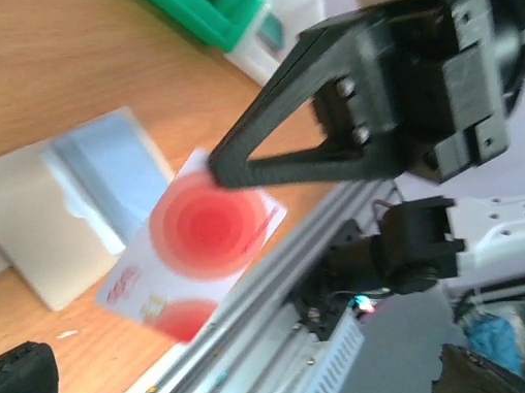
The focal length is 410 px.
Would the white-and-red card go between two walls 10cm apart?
Yes
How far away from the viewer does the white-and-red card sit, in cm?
Approximately 18.3cm
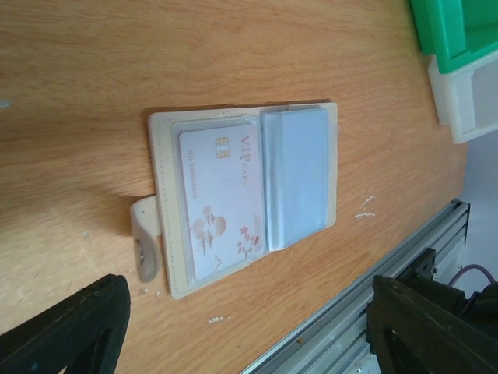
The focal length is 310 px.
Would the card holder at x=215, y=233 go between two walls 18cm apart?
Yes
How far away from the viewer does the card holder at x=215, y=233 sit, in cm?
Approximately 18.0cm
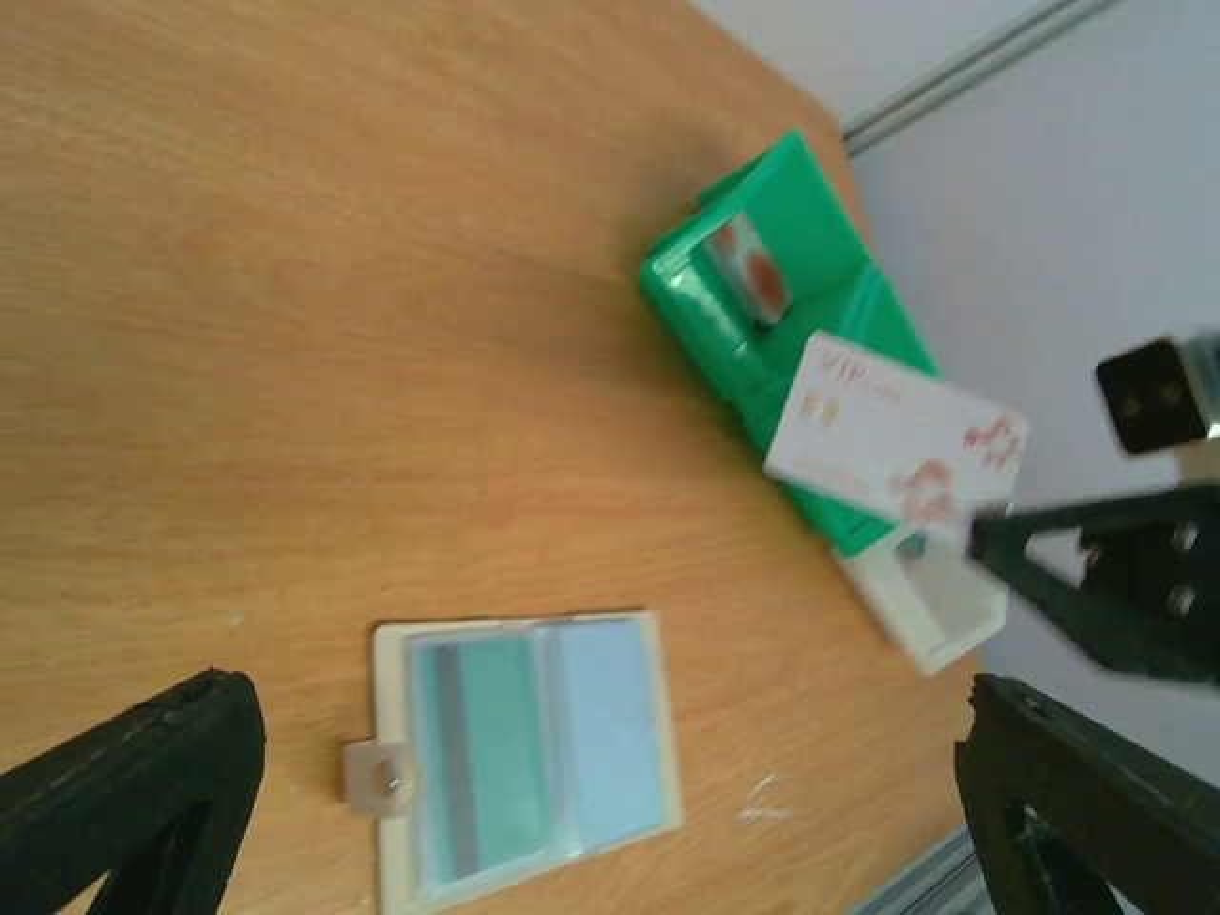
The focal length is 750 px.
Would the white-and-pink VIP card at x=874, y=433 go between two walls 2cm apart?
No
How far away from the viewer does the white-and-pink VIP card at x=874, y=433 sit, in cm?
Approximately 25.1cm
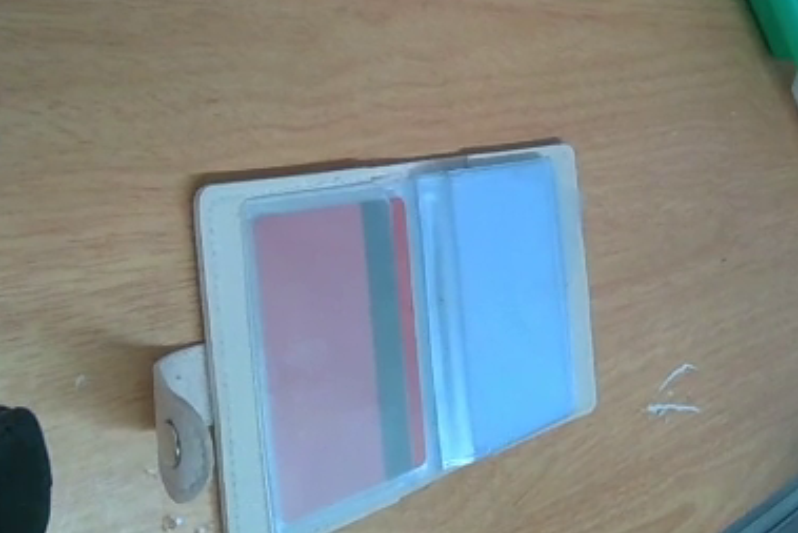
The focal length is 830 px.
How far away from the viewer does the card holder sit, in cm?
Approximately 25.3cm
